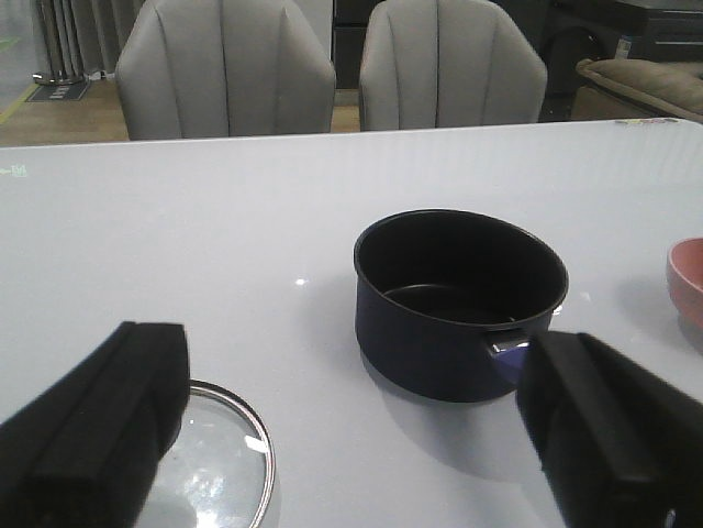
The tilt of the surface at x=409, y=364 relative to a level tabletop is 84 degrees.
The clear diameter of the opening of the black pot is 155 millimetres.
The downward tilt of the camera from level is 34 degrees.
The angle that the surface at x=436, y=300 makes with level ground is 3 degrees.
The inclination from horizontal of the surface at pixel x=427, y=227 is 87 degrees.
